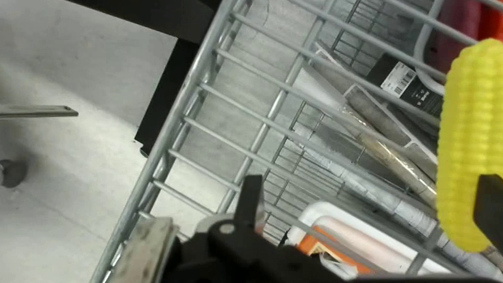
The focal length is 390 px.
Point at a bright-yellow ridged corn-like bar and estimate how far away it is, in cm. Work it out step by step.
Pixel: (481, 116)
Edge pixels: (469, 251), (489, 39)
Size in the image = √((489 - 469)² + (251 - 39)²) = 213 px
Real size ≈ 9.2 cm
Depth = focal length · real size / size in the image = 390 · 9.2 / 213 = 16.8 cm
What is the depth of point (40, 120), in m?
1.012
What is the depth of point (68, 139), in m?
1.008
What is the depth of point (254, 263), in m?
0.097
